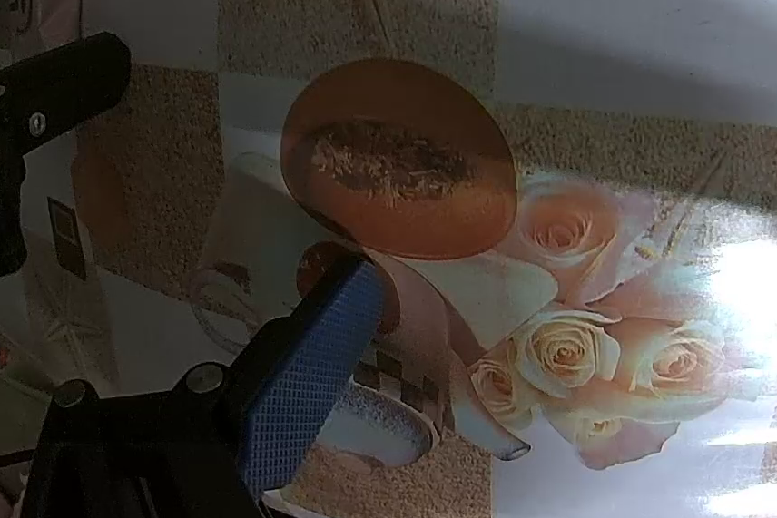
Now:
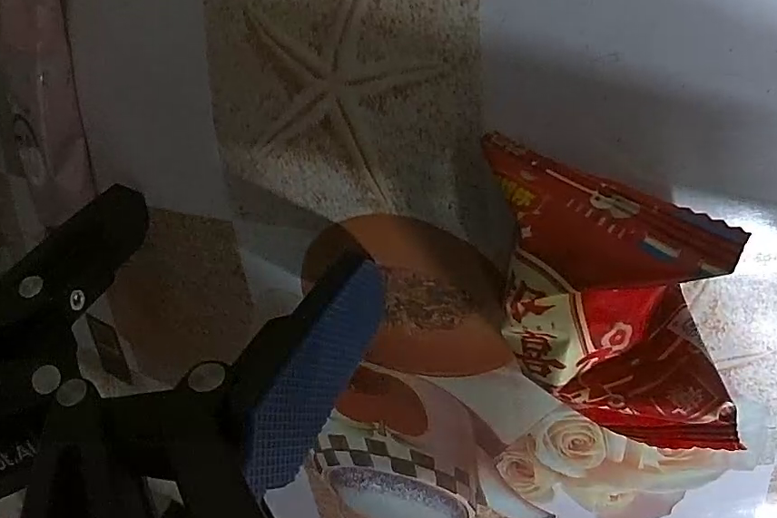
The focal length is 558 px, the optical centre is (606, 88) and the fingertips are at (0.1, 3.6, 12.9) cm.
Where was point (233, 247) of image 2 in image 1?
[214, 104]
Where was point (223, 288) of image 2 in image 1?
[195, 155]
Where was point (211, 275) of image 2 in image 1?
[185, 139]
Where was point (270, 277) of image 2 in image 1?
[248, 140]
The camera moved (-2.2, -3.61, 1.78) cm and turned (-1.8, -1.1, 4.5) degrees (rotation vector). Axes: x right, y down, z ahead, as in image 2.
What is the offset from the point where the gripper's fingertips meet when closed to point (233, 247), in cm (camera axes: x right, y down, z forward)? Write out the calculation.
In image 1: (214, 104)
Lens distortion: too large to triangulate
Estimated depth ≈ 11.0 cm
Right of the camera ≈ -9.1 cm
Down from the camera ≈ 3.9 cm
From the fingertips = (right, down, depth) − fingertips = (-9.1, 3.9, 11.0) − (0.1, 3.6, 12.9) = (-9.2, 0.3, -1.9) cm
Between the fingers? no
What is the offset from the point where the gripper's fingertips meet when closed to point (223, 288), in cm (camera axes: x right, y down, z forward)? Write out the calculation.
In image 1: (195, 155)
Lens distortion: too large to triangulate
Estimated depth ≈ 11.3 cm
Right of the camera ≈ -10.0 cm
Down from the camera ≈ 5.2 cm
From the fingertips = (right, down, depth) − fingertips = (-10.0, 5.2, 11.3) − (0.1, 3.6, 12.9) = (-10.1, 1.6, -1.6) cm
Between the fingers? no
